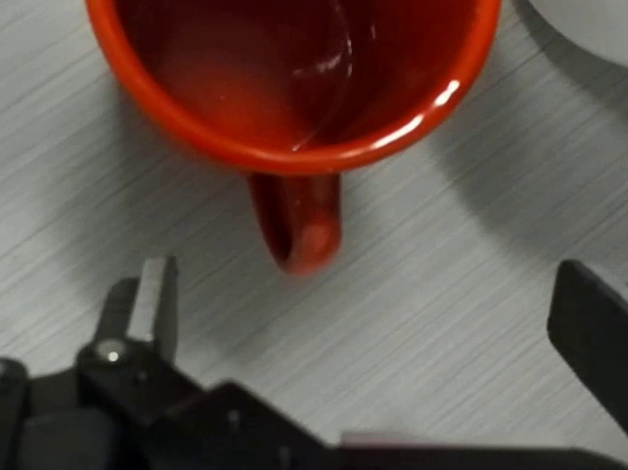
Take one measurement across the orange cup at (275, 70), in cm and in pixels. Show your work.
Actual size ≈ 7.5 cm
Opposite edges: (113, 70), (478, 70)
Size in pixels = 478 - 113 = 365 px
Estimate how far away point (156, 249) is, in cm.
22.0
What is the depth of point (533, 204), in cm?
23.7
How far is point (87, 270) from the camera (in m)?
0.218
